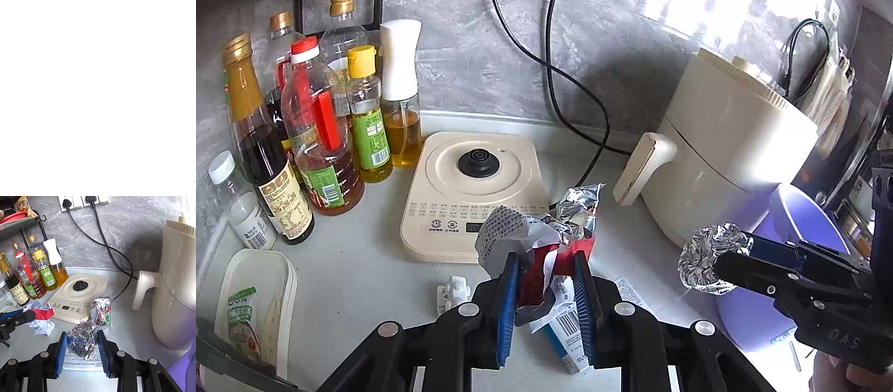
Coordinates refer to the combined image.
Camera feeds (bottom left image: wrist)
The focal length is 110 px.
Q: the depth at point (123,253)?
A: 36.5cm.
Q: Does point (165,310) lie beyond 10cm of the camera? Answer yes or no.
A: Yes.
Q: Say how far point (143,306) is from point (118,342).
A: 14.5cm.
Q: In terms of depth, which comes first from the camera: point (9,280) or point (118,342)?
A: Point (118,342).
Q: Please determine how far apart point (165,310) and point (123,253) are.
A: 24.7cm.
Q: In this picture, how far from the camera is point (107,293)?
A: 39.3cm.
